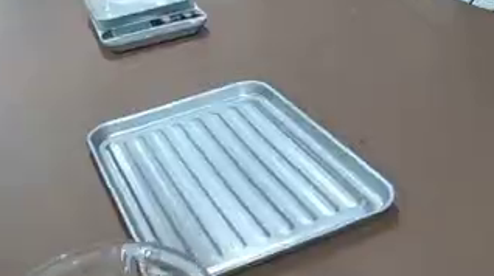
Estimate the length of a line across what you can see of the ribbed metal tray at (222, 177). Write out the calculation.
Real span: about 19.6 cm
Edges: (121, 215), (331, 136)
Span in pixels = sqrt((331 - 121)^2 + (215 - 136)^2) = 224 px
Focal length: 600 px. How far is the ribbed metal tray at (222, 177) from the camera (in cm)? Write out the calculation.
Depth = focal length * real span / span in pixels = 600 * 19.6 / 224 = 52.5 cm
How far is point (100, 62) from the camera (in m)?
0.790
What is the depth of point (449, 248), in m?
0.418
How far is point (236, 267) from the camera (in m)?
0.420
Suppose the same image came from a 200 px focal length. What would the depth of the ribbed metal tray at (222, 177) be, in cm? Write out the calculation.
Depth = focal length * real span / span in pixels = 200 * 19.6 / 224 = 17.5 cm
